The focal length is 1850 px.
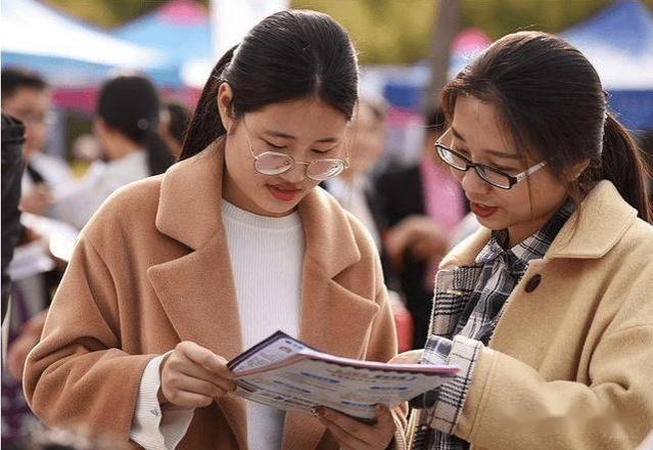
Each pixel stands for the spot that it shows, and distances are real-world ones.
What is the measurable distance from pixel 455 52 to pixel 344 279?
21.8 m

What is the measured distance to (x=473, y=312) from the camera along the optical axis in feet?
13.5

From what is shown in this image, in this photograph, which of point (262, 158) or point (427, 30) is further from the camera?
point (427, 30)

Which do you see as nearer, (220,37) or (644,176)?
(644,176)

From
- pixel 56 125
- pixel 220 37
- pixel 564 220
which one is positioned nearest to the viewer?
pixel 564 220

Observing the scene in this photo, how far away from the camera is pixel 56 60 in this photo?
16.5 m

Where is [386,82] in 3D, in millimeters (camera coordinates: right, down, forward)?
(903, -2135, 27736)

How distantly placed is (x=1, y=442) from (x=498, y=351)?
1562mm

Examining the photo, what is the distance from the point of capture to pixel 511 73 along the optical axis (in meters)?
3.86

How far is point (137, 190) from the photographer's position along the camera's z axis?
420 cm

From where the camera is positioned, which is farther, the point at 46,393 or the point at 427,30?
the point at 427,30

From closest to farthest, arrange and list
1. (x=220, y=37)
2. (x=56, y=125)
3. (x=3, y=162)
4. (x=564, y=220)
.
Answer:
(x=564, y=220) → (x=3, y=162) → (x=220, y=37) → (x=56, y=125)

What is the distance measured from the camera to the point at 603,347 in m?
3.60

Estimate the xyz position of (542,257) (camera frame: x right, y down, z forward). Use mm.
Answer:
(467, 70, 4011)

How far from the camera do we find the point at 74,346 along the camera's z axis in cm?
403

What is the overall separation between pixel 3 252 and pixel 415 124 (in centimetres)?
2176

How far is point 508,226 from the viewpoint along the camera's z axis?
397 centimetres

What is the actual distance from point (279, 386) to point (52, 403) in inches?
27.0

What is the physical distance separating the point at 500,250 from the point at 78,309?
956mm

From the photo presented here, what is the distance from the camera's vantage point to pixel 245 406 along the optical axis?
410cm

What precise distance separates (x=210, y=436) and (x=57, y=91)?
87.7 ft

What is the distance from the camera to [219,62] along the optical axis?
4.44 meters

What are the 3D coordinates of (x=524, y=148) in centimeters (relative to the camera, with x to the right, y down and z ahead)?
(40, -16, 378)
